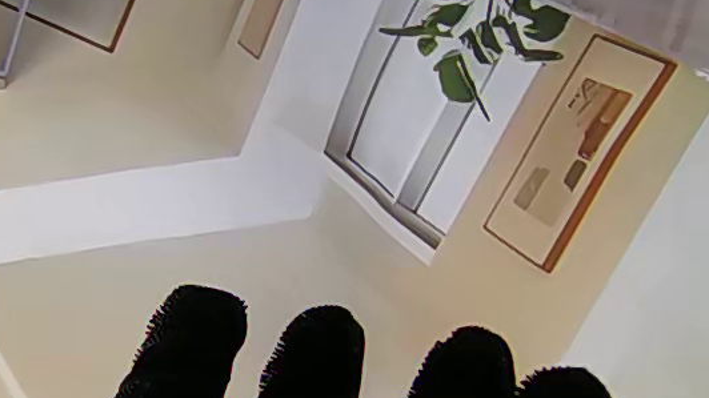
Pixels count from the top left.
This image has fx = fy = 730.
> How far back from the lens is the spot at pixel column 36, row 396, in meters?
0.465 m
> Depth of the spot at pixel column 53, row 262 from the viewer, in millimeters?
471 mm
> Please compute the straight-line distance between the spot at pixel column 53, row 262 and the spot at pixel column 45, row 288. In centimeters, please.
1.9 cm
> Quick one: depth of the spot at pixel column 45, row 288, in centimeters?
46.9 cm
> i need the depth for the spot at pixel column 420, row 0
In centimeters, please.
57.0 cm
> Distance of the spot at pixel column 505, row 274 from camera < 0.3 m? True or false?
false
